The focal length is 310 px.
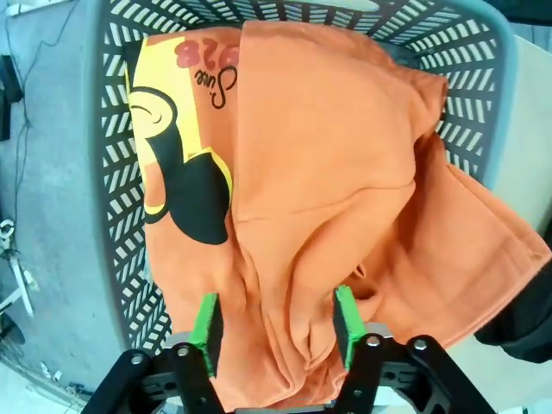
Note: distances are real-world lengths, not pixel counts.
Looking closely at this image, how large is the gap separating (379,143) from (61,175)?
5.180 ft

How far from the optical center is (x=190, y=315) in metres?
0.171

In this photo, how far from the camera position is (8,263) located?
5.014 feet

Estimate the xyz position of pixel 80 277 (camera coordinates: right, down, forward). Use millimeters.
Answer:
(-1095, 388, 1484)

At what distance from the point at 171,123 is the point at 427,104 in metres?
0.151

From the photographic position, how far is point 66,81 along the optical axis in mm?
1102

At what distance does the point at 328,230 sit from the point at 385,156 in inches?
1.80

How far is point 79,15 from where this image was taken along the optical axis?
38.80 inches

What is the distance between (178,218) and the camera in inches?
6.04

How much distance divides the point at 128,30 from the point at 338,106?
130 millimetres

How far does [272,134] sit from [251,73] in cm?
3.6

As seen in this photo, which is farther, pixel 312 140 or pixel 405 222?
pixel 405 222

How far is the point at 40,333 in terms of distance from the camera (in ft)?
5.796

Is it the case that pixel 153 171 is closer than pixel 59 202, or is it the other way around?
pixel 153 171

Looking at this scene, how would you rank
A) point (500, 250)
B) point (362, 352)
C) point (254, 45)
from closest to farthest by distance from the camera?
point (362, 352)
point (500, 250)
point (254, 45)

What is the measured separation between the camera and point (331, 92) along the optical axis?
14.3 cm

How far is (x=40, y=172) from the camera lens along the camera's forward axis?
1.275m

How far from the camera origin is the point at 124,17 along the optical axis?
0.141 metres

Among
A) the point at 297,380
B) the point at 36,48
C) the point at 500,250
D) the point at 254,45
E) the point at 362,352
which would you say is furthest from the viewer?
the point at 36,48

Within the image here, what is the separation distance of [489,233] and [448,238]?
0.026 metres

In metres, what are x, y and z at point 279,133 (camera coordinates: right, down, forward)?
(0.002, -0.036, 0.147)

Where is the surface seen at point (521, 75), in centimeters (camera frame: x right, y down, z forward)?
(23.7, -12.8, 21.3)

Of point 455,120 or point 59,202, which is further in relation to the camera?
point 59,202
